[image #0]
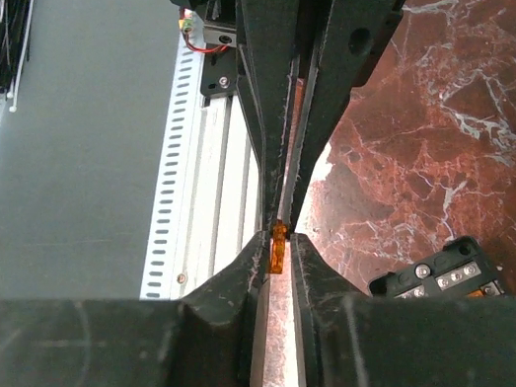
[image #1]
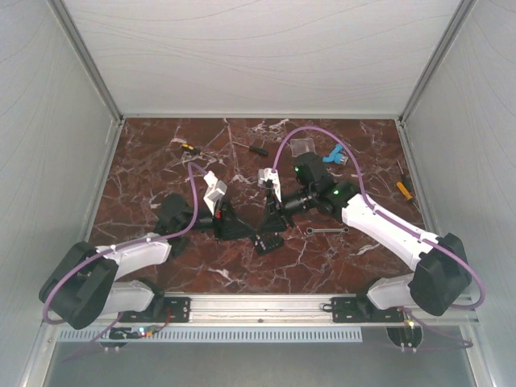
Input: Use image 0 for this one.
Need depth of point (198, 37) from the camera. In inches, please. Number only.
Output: 18.5
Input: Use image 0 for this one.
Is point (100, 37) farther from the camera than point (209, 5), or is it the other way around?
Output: point (100, 37)
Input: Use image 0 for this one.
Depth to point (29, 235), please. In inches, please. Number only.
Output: 20.5
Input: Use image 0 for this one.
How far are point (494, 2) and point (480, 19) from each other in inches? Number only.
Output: 0.8
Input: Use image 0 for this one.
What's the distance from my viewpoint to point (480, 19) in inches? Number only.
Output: 13.1
